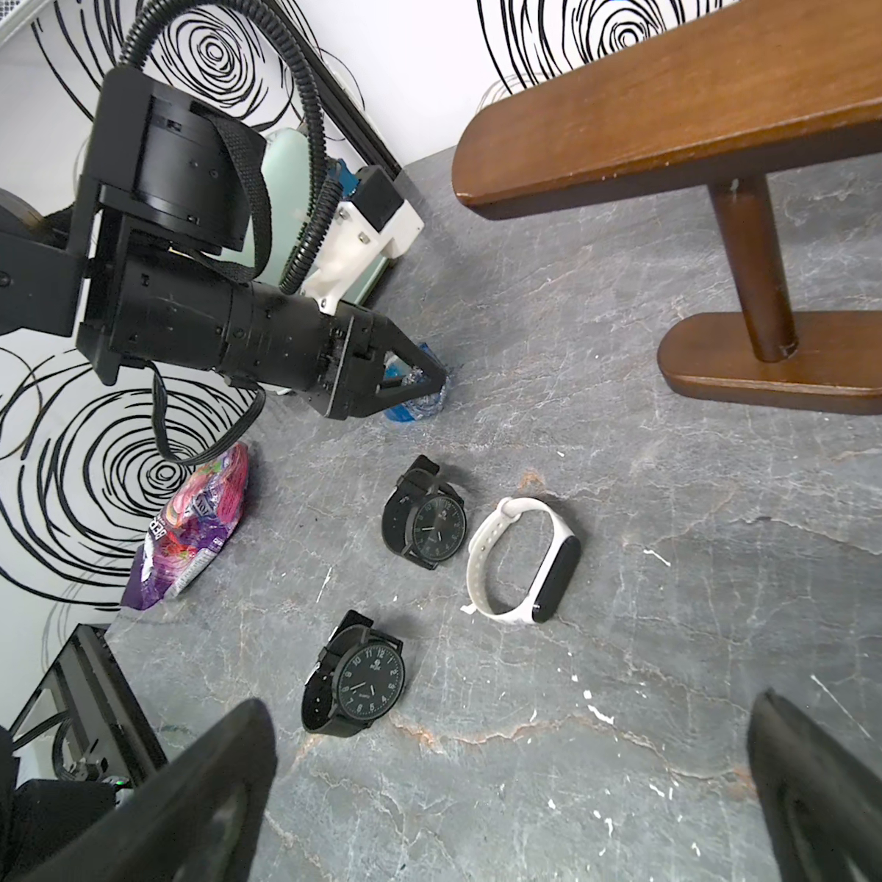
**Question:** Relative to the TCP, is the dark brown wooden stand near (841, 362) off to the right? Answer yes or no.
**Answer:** yes

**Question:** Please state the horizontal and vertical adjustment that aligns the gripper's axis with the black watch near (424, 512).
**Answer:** 2.3 inches to the left, 3.3 inches down

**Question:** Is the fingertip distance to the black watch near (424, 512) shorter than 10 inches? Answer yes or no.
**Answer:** yes

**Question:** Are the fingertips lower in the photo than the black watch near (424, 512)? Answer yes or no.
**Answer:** yes

